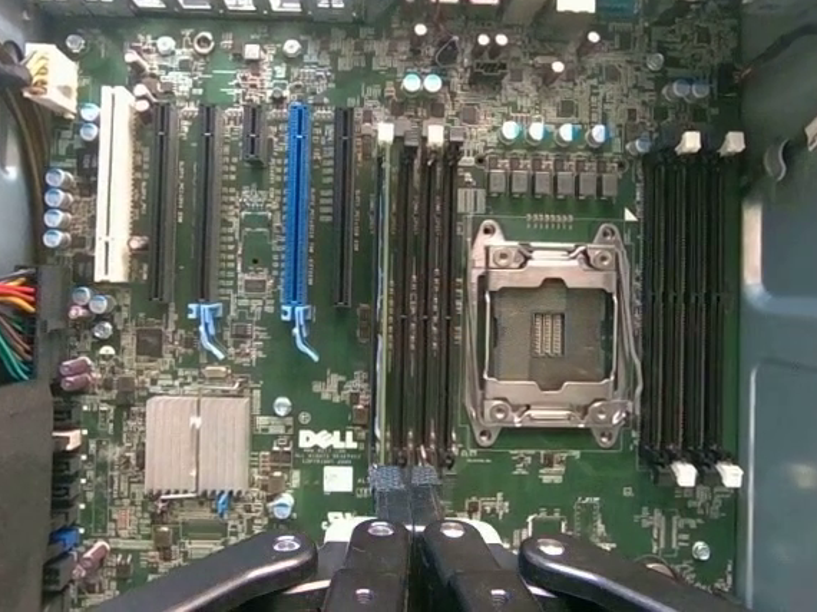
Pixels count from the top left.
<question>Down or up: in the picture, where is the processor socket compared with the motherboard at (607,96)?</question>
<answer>down</answer>
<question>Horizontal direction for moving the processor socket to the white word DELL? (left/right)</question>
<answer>left</answer>
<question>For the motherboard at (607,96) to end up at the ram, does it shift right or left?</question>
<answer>left</answer>
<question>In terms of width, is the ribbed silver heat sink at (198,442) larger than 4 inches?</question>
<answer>No.</answer>
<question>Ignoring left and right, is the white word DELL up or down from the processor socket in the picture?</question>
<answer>down</answer>
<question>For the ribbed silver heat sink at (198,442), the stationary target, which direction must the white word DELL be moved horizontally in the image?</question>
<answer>left</answer>
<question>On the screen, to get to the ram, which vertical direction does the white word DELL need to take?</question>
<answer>up</answer>
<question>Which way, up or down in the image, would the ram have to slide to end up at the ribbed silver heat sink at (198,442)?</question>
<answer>down</answer>
